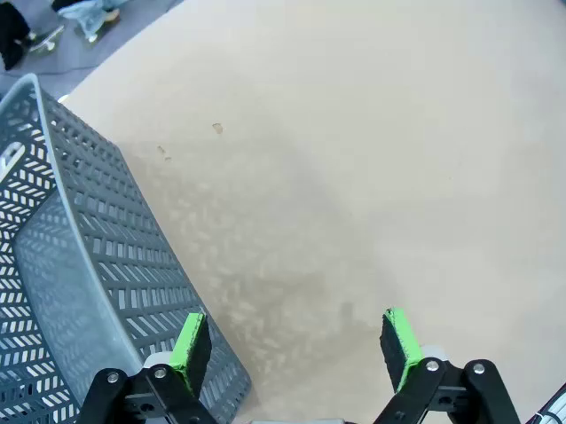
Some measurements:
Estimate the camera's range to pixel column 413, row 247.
It's about 23.8 centimetres away.

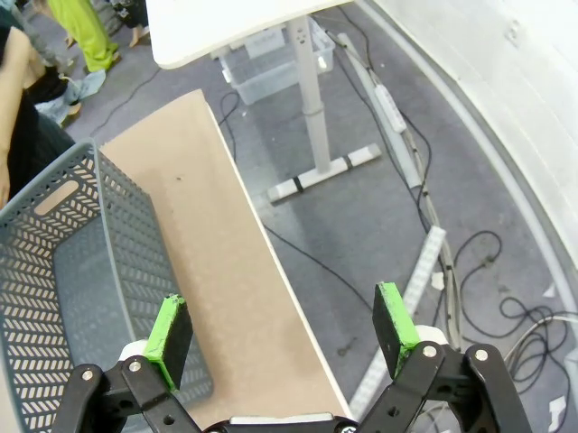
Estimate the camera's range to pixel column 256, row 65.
It's about 161.6 centimetres away.

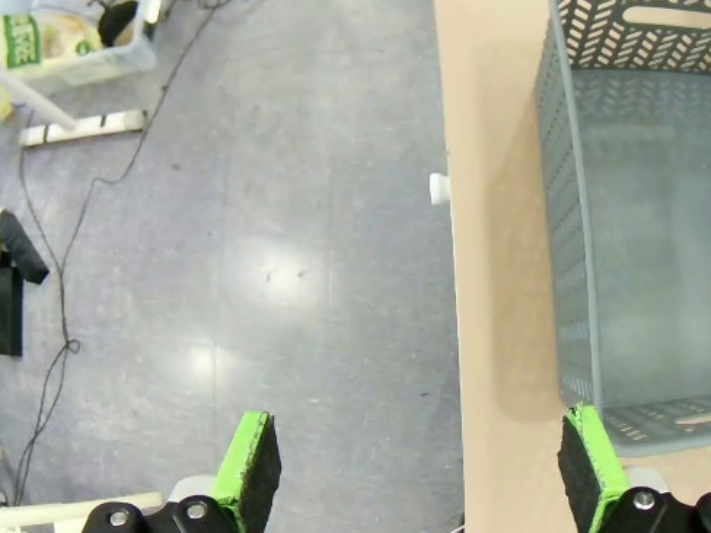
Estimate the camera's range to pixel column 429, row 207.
It's about 127.8 centimetres away.

